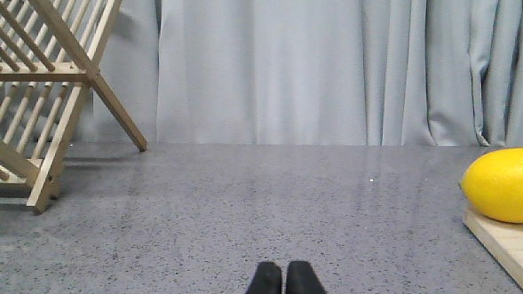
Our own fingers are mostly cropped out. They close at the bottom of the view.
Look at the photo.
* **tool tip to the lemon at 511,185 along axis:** 24.1 cm
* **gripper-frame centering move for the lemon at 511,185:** right by 19.4 cm; down by 7.1 cm
